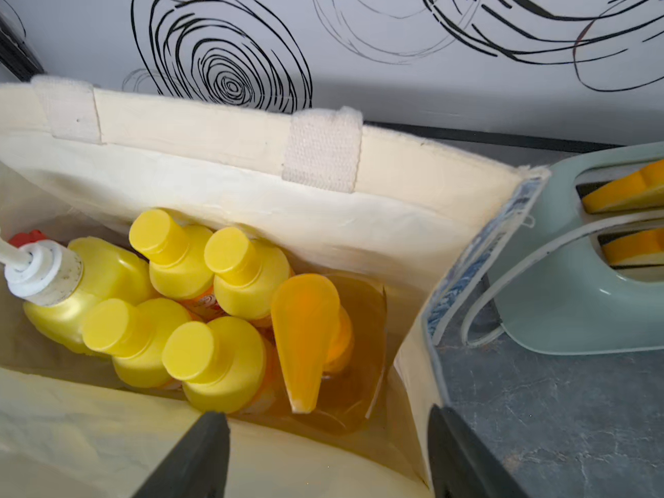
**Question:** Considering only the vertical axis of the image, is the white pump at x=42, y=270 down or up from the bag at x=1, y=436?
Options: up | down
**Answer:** up

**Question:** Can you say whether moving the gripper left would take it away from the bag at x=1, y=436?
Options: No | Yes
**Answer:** No

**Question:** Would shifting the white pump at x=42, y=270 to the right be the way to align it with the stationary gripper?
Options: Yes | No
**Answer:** Yes

